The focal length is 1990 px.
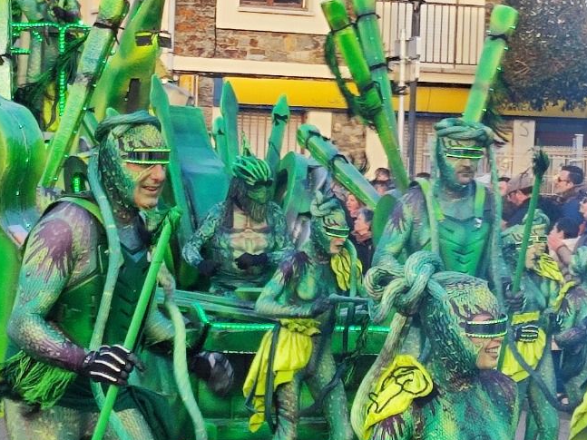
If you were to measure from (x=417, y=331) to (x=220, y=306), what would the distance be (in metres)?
6.62

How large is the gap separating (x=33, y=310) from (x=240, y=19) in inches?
1045

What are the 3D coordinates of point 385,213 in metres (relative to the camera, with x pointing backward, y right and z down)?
(-11.93, 0.55, -0.04)

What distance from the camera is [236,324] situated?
1184 centimetres

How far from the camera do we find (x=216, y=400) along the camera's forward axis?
37.8 feet

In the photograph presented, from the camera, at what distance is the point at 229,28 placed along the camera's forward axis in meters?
32.3

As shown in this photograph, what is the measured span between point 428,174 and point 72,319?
159 inches

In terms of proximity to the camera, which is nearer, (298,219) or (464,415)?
(464,415)

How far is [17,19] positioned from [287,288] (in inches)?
88.5

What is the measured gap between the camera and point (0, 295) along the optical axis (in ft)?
21.1

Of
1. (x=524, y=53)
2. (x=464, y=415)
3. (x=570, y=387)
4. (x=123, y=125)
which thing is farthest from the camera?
(x=524, y=53)

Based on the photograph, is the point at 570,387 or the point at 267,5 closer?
the point at 570,387

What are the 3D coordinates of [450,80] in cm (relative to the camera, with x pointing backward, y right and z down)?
(-3273, 258, -230)

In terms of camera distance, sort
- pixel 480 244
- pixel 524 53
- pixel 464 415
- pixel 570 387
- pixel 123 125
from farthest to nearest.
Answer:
pixel 524 53 → pixel 570 387 → pixel 480 244 → pixel 123 125 → pixel 464 415

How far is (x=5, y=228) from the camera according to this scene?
6496 mm

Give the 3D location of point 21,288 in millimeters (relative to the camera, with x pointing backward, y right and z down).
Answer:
(-6136, -825, 211)

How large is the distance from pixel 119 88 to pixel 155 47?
0.45 m

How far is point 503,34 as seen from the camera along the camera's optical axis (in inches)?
438

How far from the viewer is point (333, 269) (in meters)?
11.0

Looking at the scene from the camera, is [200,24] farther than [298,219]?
Yes

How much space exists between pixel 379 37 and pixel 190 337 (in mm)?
5523

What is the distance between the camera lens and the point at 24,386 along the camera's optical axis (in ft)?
20.4

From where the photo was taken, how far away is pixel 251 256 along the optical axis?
11.8 metres
